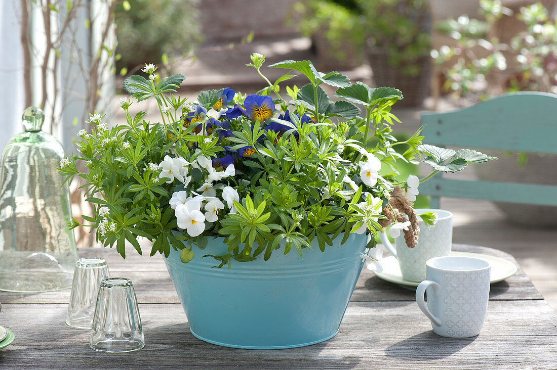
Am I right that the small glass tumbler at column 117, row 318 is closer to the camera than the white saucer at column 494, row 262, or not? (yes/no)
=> Yes
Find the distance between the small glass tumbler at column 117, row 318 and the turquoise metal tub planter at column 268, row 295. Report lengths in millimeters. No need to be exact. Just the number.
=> 184
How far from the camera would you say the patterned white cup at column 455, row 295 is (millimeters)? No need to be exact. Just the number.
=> 1124
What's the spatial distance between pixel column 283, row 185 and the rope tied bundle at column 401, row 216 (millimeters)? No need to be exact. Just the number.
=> 183
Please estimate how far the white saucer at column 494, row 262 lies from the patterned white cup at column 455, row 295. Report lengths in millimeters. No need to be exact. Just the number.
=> 310
